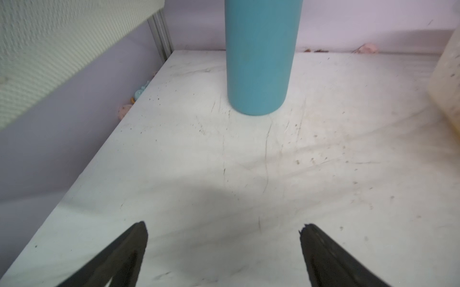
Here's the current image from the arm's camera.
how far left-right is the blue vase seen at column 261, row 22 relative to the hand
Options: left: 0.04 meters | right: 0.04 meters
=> right: 0.04 meters
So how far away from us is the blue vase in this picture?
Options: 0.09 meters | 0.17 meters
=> 0.17 meters
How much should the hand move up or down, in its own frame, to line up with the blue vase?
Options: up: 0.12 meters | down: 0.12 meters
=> up: 0.12 meters
